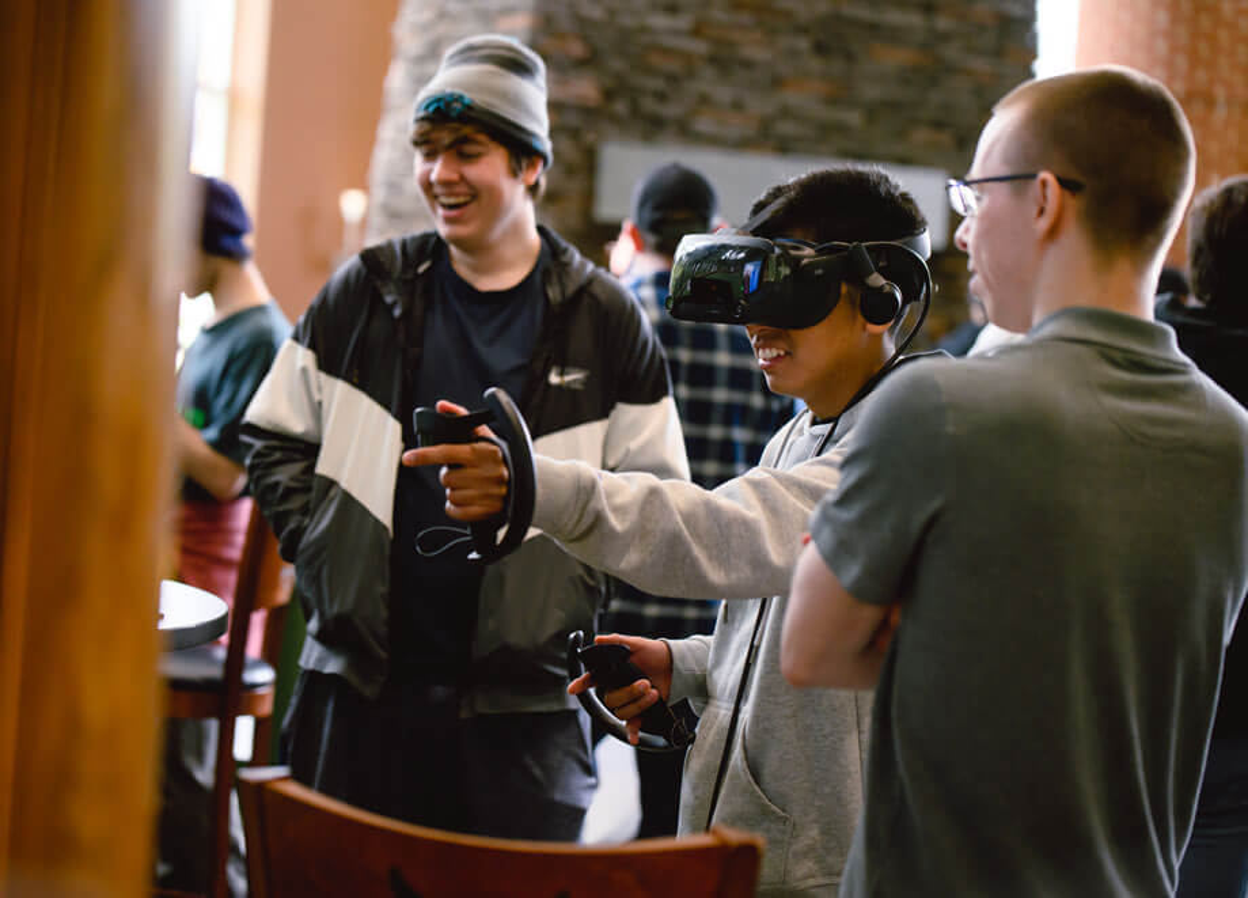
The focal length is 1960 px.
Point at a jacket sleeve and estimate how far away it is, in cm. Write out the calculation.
Pixel: (686, 526)
Edge pixels: (534, 521), (803, 529)
Span in the image = sqrt((803 - 534)^2 + (529 - 521)^2) = 269 px
Actual span: about 31.3 cm
Distance = focal length * actual span / span in the image = 1960 * 31.3 / 269 = 228.1 cm
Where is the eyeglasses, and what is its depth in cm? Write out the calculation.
Pixel: (971, 194)
Edge pixels: (948, 194), (1081, 181)
Span in the image = sqrt((1081 - 948)^2 + (194 - 181)^2) = 134 px
Actual span: about 14.3 cm
Distance = focal length * actual span / span in the image = 1960 * 14.3 / 134 = 209.2 cm
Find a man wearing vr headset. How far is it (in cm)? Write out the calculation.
Pixel: (751, 515)
Edge pixels: (762, 890), (800, 178)
Span in the image = sqrt((800 - 762)^2 + (890 - 178)^2) = 713 px
Actual span: about 85.5 cm
Distance = focal length * actual span / span in the image = 1960 * 85.5 / 713 = 235.0 cm
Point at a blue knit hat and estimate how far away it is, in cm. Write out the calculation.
Pixel: (490, 91)
Edge pixels: (437, 69), (549, 120)
Span in the image = sqrt((549 - 437)^2 + (120 - 69)^2) = 123 px
Actual span: about 20.2 cm
Distance = focal length * actual span / span in the image = 1960 * 20.2 / 123 = 321.9 cm
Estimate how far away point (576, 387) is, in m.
3.171
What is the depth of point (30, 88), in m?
1.510
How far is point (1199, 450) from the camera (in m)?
1.937
